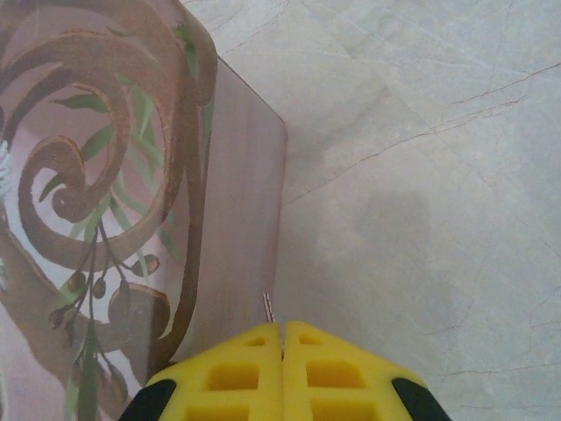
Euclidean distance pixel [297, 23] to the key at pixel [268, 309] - 12 cm
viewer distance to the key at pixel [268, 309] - 13 cm
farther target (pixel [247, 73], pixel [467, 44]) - pixel [247, 73]
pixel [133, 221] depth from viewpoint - 7 cm
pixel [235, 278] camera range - 10 cm
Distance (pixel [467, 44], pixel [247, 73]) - 9 cm
